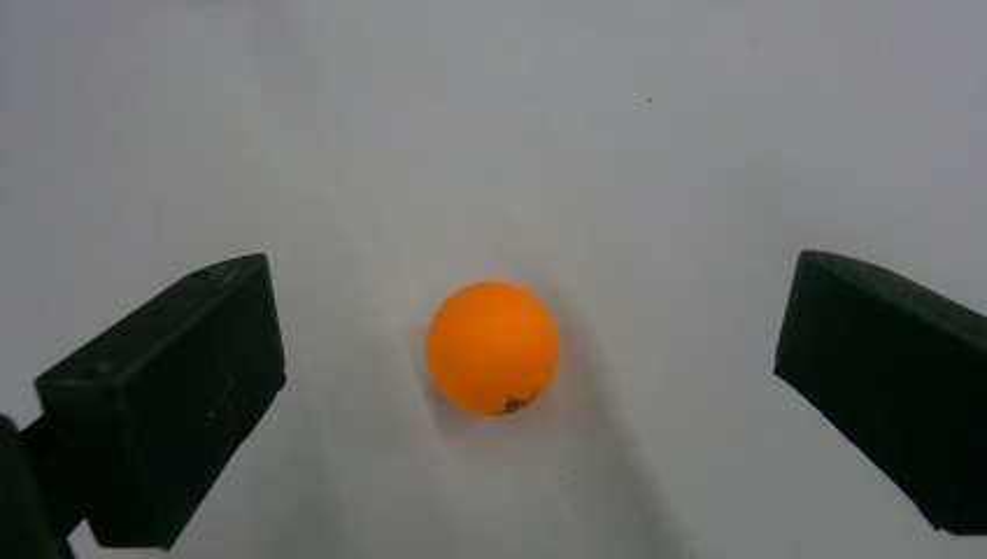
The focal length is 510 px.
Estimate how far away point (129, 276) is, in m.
0.190
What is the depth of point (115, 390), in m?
0.054
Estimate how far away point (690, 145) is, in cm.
20.5
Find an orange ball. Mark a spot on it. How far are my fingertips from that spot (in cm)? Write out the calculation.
Where the fingertips would meet: at (532, 308), depth ≈ 11.2 cm
Orange ball: at (492, 345), depth ≈ 14.0 cm
Forward = object depth - fingertip depth = 14.0 - 11.2 = 2.8 cm
Right of the fingertips ≈ -0.9 cm
Down from the fingertips ≈ 1.2 cm
Straight-line distance = √(forward² + right² + down²) = √(2.8² + (-0.9)² + 1.2²) = 3.2 cm
